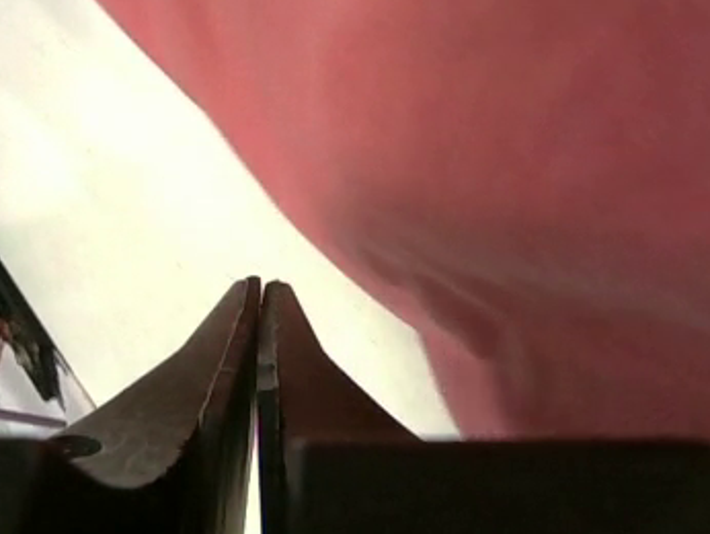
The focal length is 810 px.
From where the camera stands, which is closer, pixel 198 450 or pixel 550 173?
pixel 198 450

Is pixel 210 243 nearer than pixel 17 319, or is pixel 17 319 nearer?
pixel 210 243

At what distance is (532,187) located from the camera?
0.412 feet

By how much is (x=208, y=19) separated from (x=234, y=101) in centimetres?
2.0

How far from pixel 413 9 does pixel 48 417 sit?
534 millimetres

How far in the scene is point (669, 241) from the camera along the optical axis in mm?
113

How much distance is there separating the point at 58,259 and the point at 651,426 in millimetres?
342

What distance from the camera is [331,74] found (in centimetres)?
15.1

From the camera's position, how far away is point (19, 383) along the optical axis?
65.0 cm

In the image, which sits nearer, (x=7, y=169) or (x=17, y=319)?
(x=7, y=169)

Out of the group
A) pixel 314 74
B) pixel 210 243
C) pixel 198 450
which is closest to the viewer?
pixel 198 450

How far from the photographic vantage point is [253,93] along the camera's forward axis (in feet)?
0.592

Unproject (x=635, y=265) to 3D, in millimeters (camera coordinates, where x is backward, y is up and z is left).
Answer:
(-119, 0, -40)

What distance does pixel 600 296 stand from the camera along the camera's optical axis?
0.420 ft

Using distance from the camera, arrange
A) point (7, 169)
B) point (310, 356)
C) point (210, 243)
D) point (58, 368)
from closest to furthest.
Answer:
1. point (310, 356)
2. point (210, 243)
3. point (7, 169)
4. point (58, 368)

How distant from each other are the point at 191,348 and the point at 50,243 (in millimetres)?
331

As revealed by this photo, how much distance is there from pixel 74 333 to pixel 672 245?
38.8 centimetres

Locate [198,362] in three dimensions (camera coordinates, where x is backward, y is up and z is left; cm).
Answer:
(-10.2, -1.2, 2.0)

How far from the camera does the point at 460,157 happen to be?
0.133 metres

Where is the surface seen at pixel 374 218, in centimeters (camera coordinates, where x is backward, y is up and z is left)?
(-15.7, 1.0, -0.4)

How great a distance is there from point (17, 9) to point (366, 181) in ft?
0.740

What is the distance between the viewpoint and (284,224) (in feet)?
0.695

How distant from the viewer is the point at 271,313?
125mm
